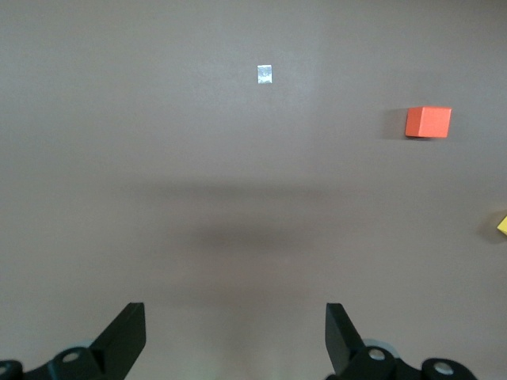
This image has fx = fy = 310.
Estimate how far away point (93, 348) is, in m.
0.115
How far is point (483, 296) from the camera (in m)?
0.641
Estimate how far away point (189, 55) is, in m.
0.515
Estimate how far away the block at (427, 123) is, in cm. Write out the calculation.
True size ≈ 5.0 cm
Opposite edges: (427, 137), (429, 106)
Size in pixels = √((429 − 427)² + (137 − 106)²) = 31 px
Depth = focal length × true size ÷ size in pixels = 310 × 5.0 ÷ 31 = 50.0 cm
